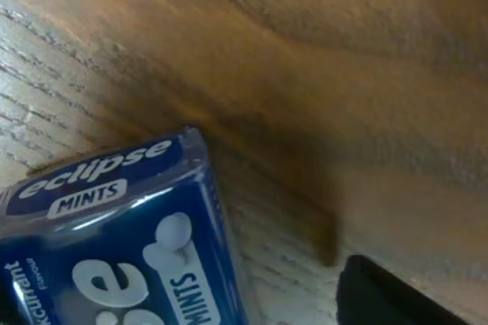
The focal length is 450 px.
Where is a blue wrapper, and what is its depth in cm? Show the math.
Position in the image: (104, 237)
Edge pixels: (23, 315), (231, 249)
Size in the image = sqrt((231 - 23)**2 + (315 - 249)**2) = 218 px
True size ~ 3.7 cm
Depth = focal length * true size / size in the image = 450 * 3.7 / 218 = 7.6 cm
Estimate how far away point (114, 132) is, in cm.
8.7
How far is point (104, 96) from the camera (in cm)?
8.4
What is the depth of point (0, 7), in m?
0.08
